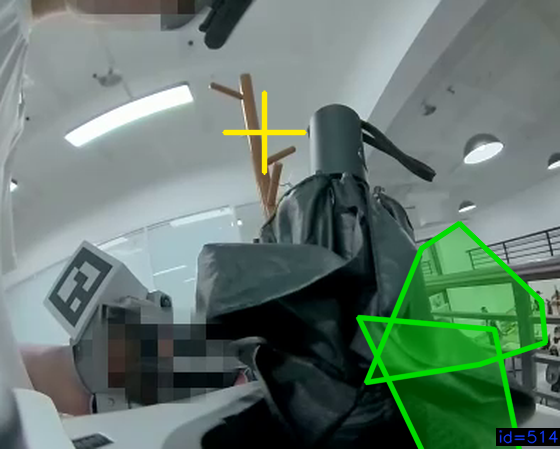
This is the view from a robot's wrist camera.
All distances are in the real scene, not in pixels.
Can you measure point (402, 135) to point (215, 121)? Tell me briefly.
Best guess: 3.09 m.
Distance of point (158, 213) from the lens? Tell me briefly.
Approximately 3.11 m.
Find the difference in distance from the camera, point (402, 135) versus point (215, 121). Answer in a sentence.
Depth difference is 0.72 m.
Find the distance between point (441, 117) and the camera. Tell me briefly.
Roughly 3.00 m from the viewpoint.
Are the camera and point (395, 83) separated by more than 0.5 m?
yes
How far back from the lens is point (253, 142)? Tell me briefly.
Maybe 0.56 m.
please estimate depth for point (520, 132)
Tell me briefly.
Around 2.89 m.
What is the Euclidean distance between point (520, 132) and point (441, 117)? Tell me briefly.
Close to 2.47 m.
